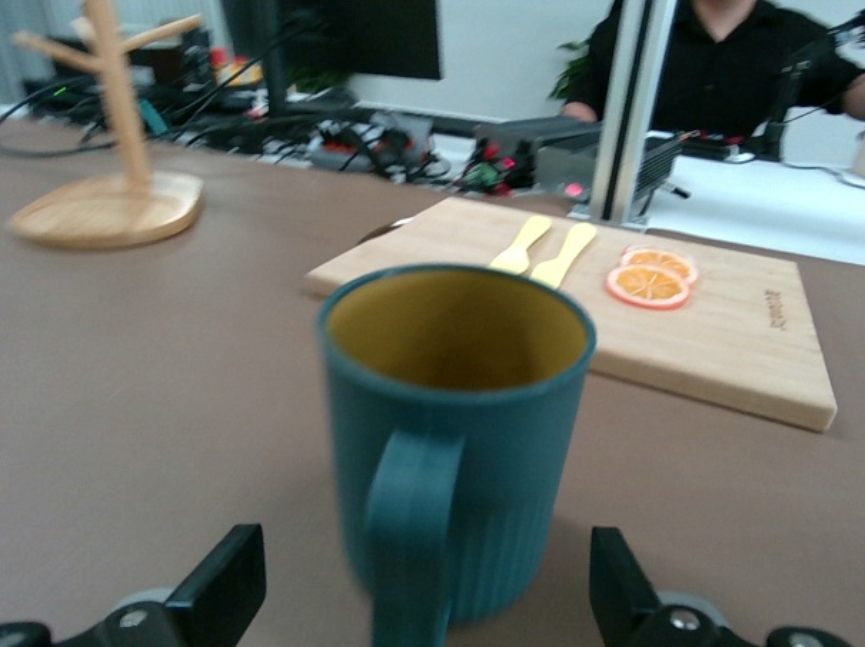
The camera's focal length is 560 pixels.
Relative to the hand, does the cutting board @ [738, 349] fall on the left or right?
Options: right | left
right
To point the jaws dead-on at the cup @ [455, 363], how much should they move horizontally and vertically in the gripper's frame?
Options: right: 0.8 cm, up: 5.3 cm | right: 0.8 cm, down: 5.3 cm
right: 0.8 cm, up: 5.3 cm
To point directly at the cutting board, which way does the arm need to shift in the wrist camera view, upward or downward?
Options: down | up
up
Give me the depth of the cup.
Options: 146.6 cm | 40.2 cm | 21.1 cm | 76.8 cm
21.1 cm
